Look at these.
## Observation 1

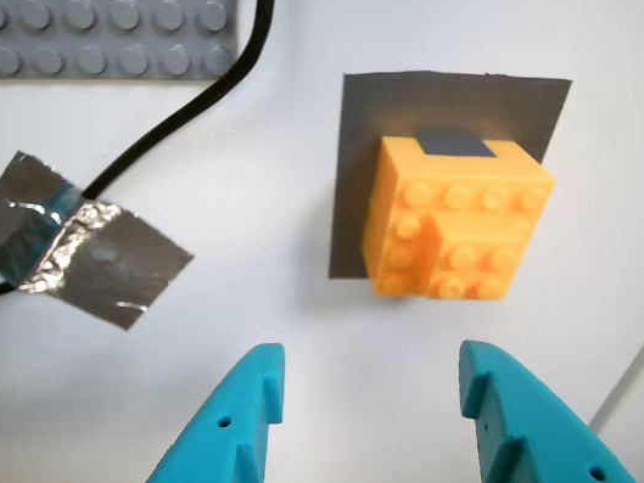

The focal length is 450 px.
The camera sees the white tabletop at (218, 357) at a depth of 13.4 cm.
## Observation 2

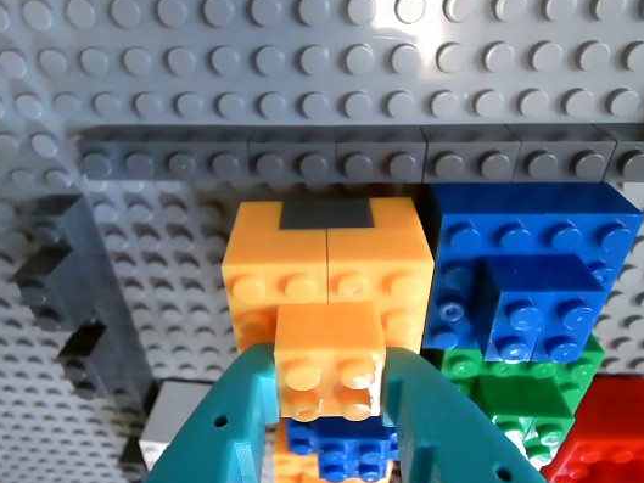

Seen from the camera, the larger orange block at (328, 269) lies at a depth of 7.3 cm.
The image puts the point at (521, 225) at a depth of 7.6 cm.
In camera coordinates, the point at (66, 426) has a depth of 15.0 cm.
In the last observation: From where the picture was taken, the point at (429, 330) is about 8.9 cm away.
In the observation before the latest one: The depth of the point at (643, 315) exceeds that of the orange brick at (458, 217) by 5.8 cm.
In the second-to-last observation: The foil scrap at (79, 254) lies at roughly 10.8 cm from the camera.
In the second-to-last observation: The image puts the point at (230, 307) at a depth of 12.4 cm.
